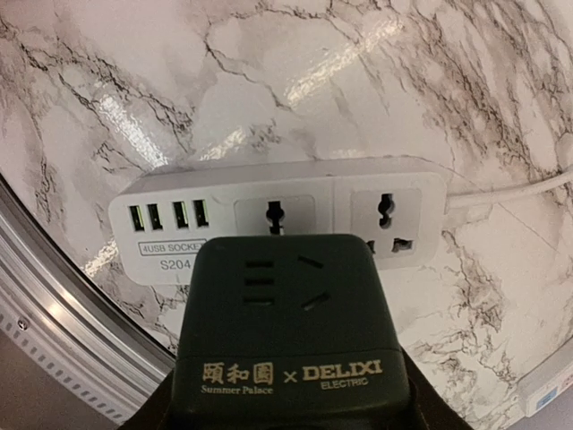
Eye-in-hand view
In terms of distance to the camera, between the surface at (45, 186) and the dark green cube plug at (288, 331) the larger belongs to the surface at (45, 186).
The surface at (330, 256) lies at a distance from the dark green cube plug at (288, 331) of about 2.8 centimeters.
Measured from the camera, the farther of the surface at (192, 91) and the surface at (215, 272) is the surface at (192, 91).
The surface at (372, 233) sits 13.6 centimeters from the camera.
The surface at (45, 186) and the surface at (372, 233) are 19.0 centimeters apart.
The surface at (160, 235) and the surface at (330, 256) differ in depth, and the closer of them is the surface at (330, 256).
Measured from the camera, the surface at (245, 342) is 6.7 centimeters away.
